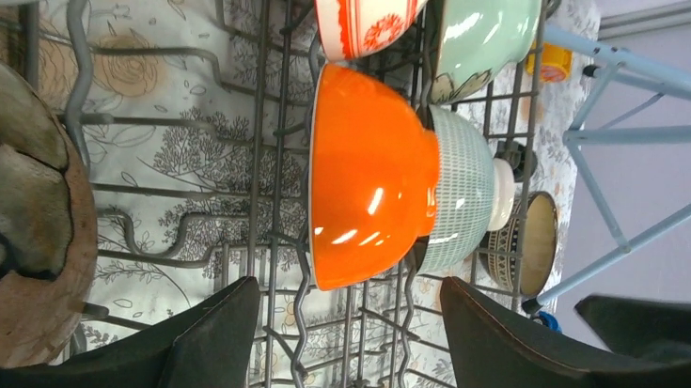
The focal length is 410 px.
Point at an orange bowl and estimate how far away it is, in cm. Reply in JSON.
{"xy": [373, 180], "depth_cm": 17.4}
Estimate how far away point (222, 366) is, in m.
0.108
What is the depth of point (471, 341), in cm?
11.1
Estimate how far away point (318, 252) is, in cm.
17.3
